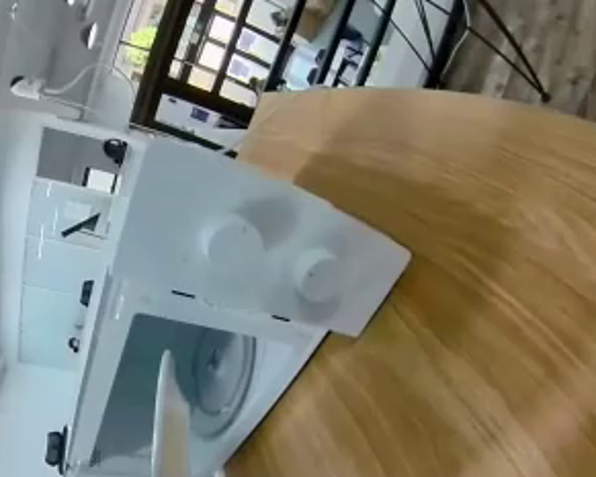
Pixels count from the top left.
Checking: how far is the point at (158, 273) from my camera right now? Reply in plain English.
It's 0.199 metres away.
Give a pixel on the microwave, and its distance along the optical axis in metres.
(257, 269), 0.234 metres
